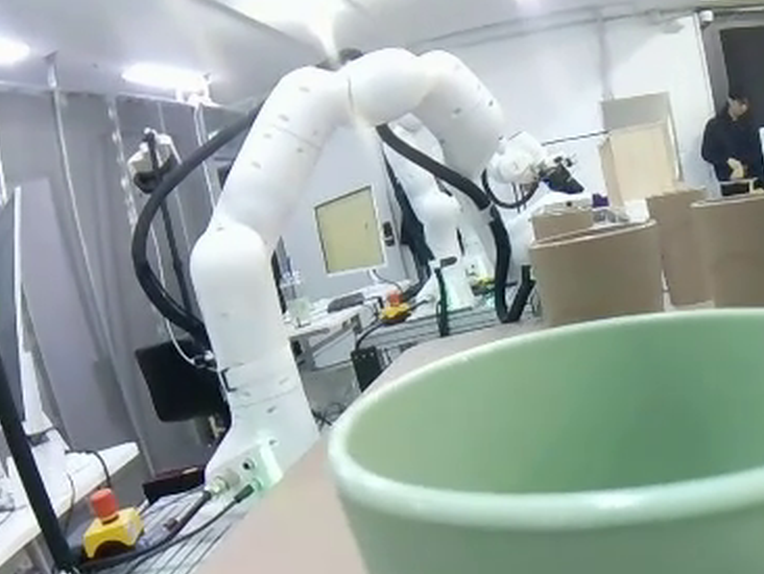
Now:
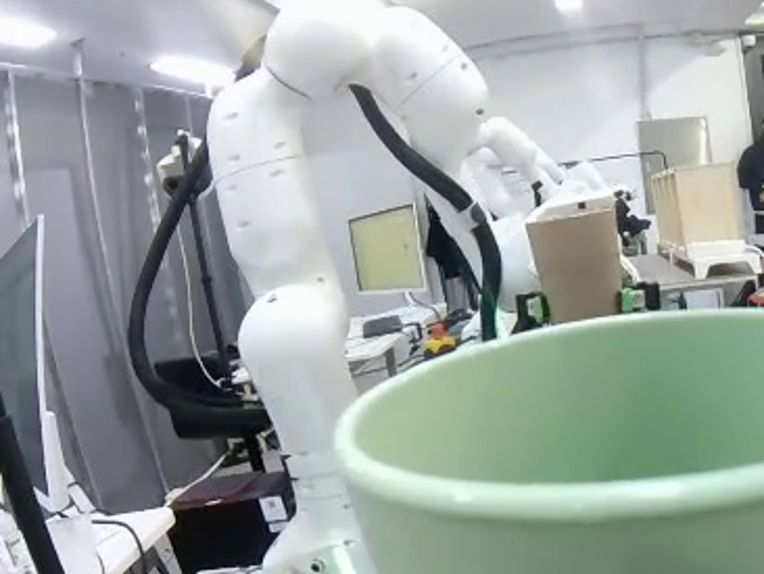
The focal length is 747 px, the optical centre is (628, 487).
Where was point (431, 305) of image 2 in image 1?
[395, 282]
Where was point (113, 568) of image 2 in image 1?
[82, 487]
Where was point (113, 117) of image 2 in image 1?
[87, 126]
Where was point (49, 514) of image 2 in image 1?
[26, 441]
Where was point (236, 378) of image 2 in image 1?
[208, 356]
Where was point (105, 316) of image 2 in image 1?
[89, 315]
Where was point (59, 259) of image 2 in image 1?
[43, 263]
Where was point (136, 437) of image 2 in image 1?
[125, 430]
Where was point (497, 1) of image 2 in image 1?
out of view
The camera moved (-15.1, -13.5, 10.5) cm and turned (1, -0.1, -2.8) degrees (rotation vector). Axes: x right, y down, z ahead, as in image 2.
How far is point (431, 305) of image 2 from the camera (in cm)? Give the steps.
Match in image 1: (395, 282)
Lens distortion: too large to triangulate
Estimated depth ≈ 339.4 cm
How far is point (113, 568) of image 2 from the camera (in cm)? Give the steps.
Match in image 1: (82, 487)
Lens distortion: too large to triangulate
Estimated depth ≈ 84.8 cm
